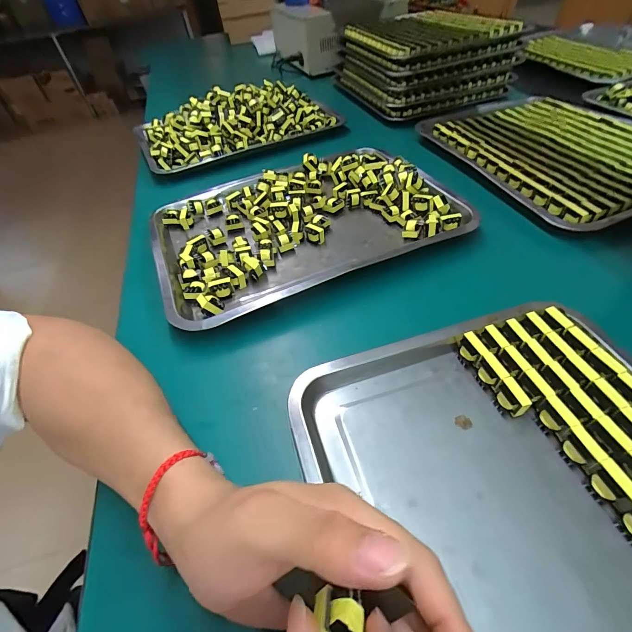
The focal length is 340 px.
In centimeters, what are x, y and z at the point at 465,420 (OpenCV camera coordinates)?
(11.9, 8.3, 27.2)

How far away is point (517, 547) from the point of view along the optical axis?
0.705 feet

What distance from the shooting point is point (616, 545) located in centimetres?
21.1

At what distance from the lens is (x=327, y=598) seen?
151 mm

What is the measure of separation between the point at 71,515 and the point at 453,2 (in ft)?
6.851

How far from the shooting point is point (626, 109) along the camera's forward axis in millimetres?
586

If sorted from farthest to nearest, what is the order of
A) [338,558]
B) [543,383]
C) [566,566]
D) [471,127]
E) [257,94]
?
[257,94] → [471,127] → [543,383] → [566,566] → [338,558]

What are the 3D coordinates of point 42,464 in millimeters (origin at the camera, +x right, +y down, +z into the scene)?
(-694, 377, 868)

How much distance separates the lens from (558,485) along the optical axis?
236mm

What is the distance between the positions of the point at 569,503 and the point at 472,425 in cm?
7.3

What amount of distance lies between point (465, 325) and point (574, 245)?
219mm

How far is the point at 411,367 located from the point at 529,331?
106mm

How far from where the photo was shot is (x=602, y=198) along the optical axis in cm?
42.3

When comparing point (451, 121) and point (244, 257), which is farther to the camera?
point (451, 121)

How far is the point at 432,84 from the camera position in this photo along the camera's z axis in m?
0.661

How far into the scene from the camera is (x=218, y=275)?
383 millimetres

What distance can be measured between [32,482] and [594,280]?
1224mm

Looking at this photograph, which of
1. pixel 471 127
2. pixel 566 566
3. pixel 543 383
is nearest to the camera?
pixel 566 566

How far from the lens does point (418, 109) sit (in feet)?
2.264

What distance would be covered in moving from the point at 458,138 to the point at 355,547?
619 millimetres

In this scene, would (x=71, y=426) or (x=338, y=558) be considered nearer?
(x=338, y=558)

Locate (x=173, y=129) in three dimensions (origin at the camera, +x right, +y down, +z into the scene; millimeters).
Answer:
(-269, -351, 644)
